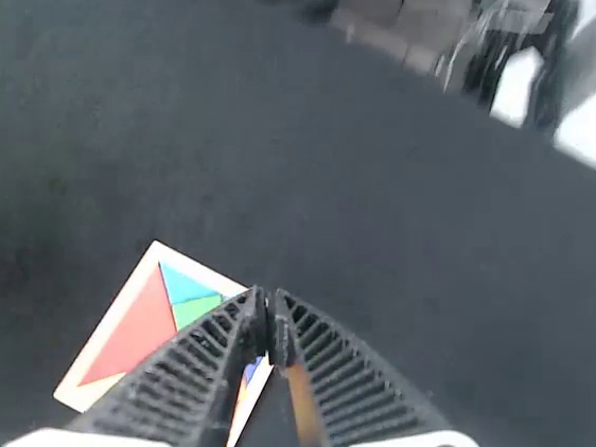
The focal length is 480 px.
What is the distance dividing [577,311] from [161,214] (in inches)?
13.85

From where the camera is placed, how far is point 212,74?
1.373ft

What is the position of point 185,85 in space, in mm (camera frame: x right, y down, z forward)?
(-96, -118, 410)

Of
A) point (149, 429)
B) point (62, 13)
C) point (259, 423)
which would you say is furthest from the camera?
point (62, 13)

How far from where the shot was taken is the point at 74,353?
0.326 metres

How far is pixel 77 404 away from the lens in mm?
315

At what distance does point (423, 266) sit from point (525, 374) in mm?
114

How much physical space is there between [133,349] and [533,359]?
307 mm

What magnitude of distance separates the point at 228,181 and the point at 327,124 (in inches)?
4.08

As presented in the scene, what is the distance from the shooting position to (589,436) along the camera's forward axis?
1.227 feet

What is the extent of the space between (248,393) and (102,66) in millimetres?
289

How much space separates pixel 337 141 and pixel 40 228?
243 millimetres

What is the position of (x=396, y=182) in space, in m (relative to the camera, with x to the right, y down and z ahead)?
(0.085, -0.035, 0.416)

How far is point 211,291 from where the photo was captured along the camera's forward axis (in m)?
0.354

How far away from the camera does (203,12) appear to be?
437mm

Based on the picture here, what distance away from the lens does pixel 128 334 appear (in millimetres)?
333

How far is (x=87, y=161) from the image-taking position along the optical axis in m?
0.373

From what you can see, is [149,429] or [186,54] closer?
[149,429]

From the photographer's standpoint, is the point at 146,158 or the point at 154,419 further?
the point at 146,158

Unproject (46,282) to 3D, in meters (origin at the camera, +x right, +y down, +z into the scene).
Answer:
(-0.176, 0.041, 0.338)

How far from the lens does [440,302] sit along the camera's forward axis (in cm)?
38.8

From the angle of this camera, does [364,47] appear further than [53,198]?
Yes

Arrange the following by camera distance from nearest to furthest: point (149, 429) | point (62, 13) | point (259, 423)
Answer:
point (149, 429)
point (259, 423)
point (62, 13)
